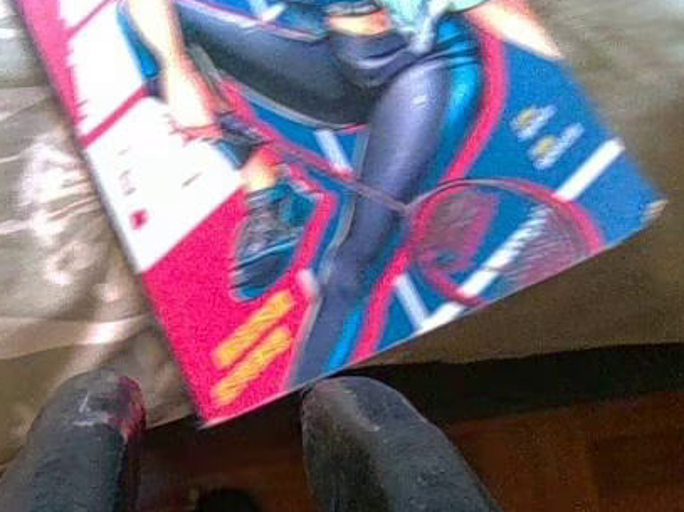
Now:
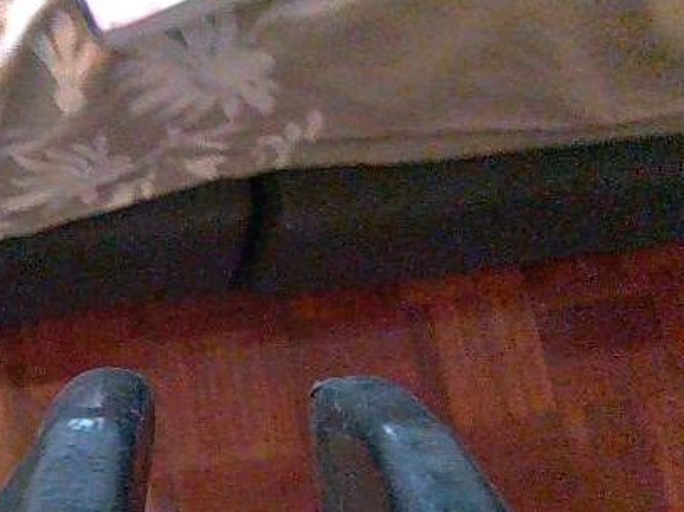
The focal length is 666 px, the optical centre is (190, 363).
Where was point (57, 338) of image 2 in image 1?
hidden
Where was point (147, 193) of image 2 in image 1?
hidden
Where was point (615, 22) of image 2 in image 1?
out of view
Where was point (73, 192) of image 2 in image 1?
hidden
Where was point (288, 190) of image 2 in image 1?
hidden
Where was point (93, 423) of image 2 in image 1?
on the gripper
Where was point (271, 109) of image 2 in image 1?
hidden
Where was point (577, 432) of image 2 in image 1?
out of view
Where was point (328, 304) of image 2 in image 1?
hidden
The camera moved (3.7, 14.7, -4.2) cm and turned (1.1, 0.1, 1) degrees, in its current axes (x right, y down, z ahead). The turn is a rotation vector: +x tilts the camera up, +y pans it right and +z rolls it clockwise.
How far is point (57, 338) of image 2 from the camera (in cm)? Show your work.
Match in image 1: hidden, so can't triangulate
Depth ≈ 70.9 cm
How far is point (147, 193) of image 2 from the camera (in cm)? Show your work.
Match in image 1: hidden, so can't triangulate
Depth ≈ 43.8 cm
